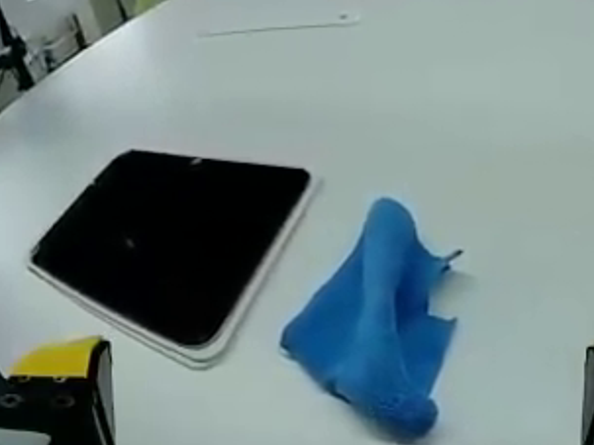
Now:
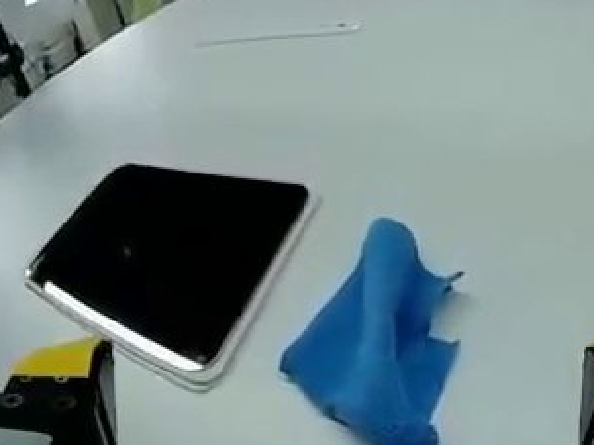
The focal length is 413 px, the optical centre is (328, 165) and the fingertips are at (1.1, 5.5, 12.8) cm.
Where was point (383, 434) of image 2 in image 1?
[383, 407]
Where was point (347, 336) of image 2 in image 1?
[348, 312]
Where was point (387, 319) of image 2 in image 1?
[387, 294]
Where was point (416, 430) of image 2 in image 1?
[416, 404]
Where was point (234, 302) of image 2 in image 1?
[235, 282]
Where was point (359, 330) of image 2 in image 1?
[359, 306]
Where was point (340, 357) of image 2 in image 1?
[340, 333]
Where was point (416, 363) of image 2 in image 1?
[415, 339]
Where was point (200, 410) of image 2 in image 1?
[201, 389]
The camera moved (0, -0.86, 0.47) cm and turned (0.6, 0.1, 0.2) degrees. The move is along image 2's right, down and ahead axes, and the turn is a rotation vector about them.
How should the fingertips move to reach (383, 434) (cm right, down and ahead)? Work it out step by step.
Same point in image 1: (383, 407)
Lens distortion: too large to triangulate
Depth by eye ≈ 14.1 cm
Right of the camera ≈ 2.2 cm
Down from the camera ≈ 10.9 cm
Offset = (right, down, depth) − fingertips = (2.2, 10.9, 14.1) − (1.1, 5.5, 12.8) = (1.1, 5.4, 1.3) cm
Would the fingertips close on that exact spot? no
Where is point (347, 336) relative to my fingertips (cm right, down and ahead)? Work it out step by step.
Same point in image 1: (348, 312)
Lens distortion: too large to triangulate
Depth by eye ≈ 18.8 cm
Right of the camera ≈ 0.9 cm
Down from the camera ≈ 8.3 cm
Offset = (right, down, depth) − fingertips = (0.9, 8.3, 18.8) − (1.1, 5.5, 12.8) = (-0.2, 2.8, 6.0) cm
Would the fingertips close on that exact spot? no
